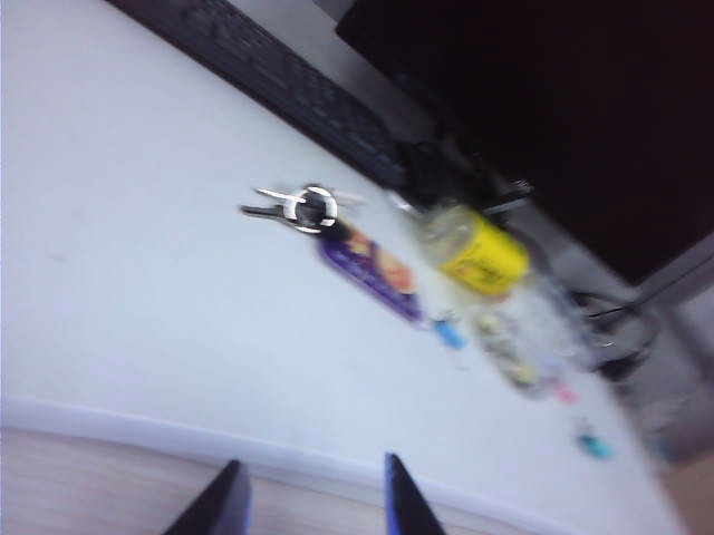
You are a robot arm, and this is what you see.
### Could you check which is nearer to the camera, pixel (389, 207) or pixel (64, 104)?
pixel (64, 104)

### How far is it from pixel (310, 381) over to pixel (334, 42)? Answer in m. Number only.
0.41

### Looking from the camera, how much further away is pixel (310, 381) than pixel (218, 437)? Answer in m. Number only.
0.06

